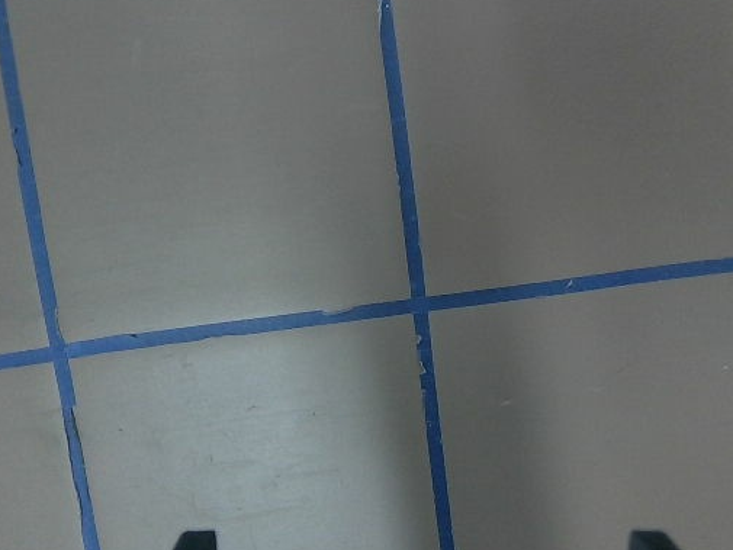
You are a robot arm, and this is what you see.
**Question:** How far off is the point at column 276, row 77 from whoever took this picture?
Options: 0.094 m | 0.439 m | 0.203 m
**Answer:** 0.439 m

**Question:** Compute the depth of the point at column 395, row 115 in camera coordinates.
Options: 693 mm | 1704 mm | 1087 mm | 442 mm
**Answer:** 442 mm

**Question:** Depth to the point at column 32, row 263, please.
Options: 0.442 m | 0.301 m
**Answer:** 0.442 m

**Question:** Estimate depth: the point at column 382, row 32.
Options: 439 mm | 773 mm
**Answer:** 439 mm

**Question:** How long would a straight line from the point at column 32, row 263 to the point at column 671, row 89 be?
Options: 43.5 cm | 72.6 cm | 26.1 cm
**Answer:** 43.5 cm

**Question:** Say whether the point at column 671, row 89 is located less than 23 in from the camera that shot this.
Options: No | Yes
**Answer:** Yes

